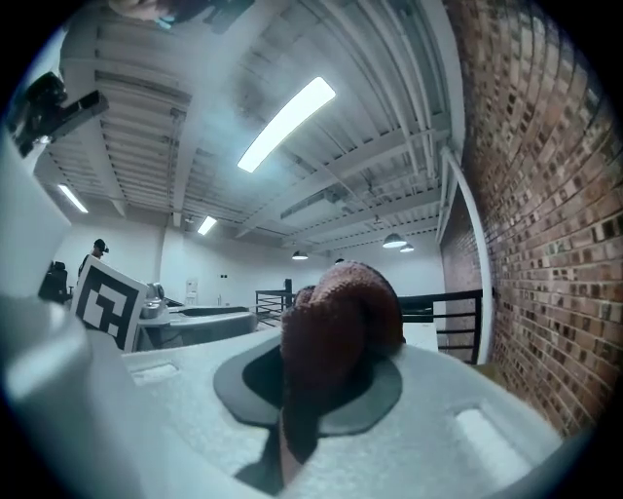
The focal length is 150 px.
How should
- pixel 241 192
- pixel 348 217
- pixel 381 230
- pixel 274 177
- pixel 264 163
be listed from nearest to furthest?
pixel 264 163
pixel 274 177
pixel 241 192
pixel 348 217
pixel 381 230

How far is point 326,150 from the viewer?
1905 mm

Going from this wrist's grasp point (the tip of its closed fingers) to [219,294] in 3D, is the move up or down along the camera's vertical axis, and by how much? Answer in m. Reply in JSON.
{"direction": "down", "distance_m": 1.317}

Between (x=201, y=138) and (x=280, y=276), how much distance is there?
4977 millimetres

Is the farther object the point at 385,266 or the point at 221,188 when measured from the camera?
the point at 385,266

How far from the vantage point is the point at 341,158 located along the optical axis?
6.566ft

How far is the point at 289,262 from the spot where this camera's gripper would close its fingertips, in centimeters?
608.3

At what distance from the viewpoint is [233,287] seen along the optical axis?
4.37 meters

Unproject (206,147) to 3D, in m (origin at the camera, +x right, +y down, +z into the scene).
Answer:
(-1.517, -1.473, 1.584)

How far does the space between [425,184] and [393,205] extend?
87.3 centimetres

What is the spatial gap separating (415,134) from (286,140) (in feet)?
5.12

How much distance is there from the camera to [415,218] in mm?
4268

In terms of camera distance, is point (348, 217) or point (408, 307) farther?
point (408, 307)

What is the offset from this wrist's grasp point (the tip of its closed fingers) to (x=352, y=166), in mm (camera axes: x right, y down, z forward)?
(564, -1225, 1743)

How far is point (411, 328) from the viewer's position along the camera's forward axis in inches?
40.32

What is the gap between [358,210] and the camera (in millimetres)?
3764

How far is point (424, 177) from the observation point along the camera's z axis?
223.1 centimetres

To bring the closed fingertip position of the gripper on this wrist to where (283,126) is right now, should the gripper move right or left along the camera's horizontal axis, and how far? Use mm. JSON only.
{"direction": "left", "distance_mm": 229}

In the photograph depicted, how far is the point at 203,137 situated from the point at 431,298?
3413mm

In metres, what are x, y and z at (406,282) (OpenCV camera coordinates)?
(3.881, 1.315, 5.447)

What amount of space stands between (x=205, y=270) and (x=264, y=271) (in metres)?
2.01

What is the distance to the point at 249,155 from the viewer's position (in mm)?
1251

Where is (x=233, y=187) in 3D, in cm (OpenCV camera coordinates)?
(-159.1, -125.6, 260.7)

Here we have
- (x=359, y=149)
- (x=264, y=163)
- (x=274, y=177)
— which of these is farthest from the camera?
(x=274, y=177)

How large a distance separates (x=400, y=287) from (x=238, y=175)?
662.5cm

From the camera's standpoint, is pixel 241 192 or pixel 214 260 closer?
pixel 241 192

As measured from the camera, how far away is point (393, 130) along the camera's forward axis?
1.46 m
